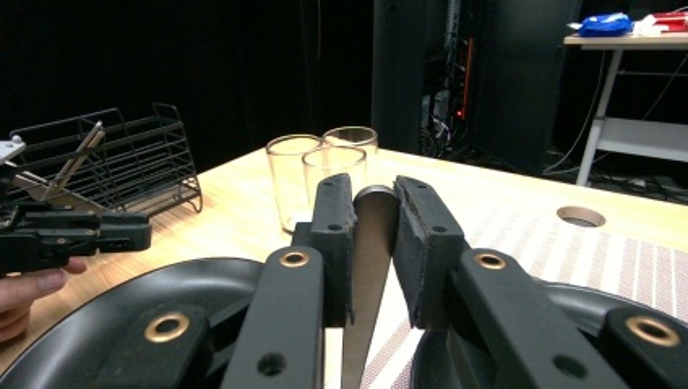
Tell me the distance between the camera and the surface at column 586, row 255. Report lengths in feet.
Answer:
1.1 feet.
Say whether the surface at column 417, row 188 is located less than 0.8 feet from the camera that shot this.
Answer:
Yes.
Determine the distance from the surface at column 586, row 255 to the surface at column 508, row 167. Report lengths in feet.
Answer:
5.6 feet.
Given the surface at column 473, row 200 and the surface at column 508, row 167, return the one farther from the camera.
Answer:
The surface at column 508, row 167.
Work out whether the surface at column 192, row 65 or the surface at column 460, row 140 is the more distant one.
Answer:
The surface at column 460, row 140.
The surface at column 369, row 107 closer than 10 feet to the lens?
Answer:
Yes.
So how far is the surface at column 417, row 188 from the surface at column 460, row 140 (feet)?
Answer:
6.7 feet.
